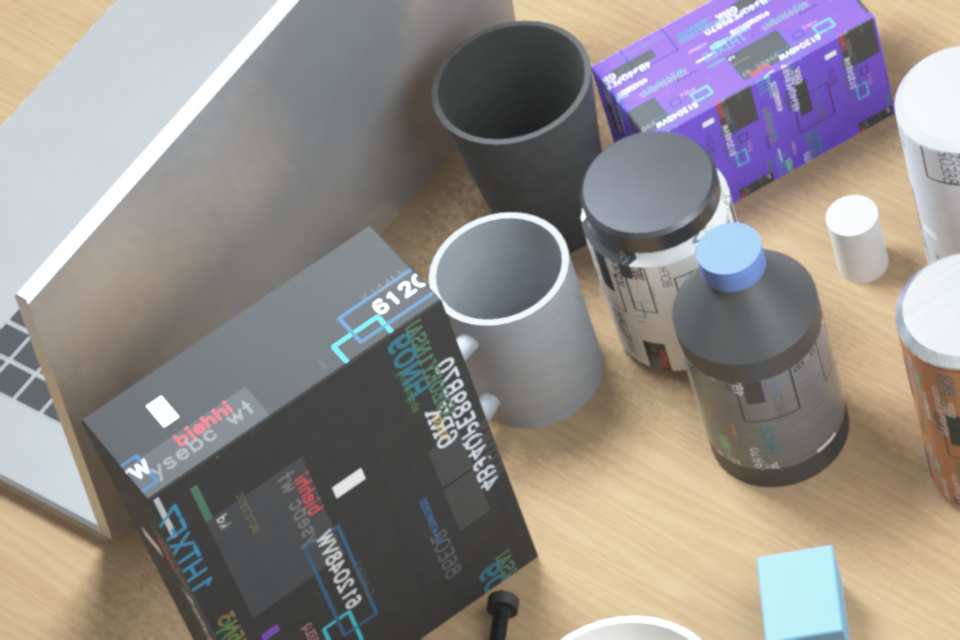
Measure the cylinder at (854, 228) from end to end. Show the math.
Real span ~ 4.5 cm
Endpoints: (847, 196), (868, 281)
Span in pixels = sqrt((868 - 847)**2 + (281 - 196)**2) = 88 px
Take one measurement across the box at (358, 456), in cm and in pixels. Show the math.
Real span ~ 17.2 cm
Endpoints: (166, 586), (471, 381)
Span in pixels = sqrt((471 - 166)**2 + (586 - 381)**2) = 367 px
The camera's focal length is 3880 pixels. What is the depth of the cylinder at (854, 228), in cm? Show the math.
Depth = focal length * real span / span in pixels = 3880 * 4.5 / 88 = 198.4 cm
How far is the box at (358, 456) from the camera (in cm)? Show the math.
Depth = focal length * real span / span in pixels = 3880 * 17.2 / 367 = 181.8 cm
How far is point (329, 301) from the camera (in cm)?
171.2
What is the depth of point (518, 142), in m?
1.878
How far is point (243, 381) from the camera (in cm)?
169.5
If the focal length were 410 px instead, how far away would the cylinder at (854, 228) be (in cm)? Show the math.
Depth = focal length * real span / span in pixels = 410 * 4.5 / 88 = 21.0 cm
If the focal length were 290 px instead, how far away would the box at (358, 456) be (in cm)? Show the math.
Depth = focal length * real span / span in pixels = 290 * 17.2 / 367 = 13.6 cm
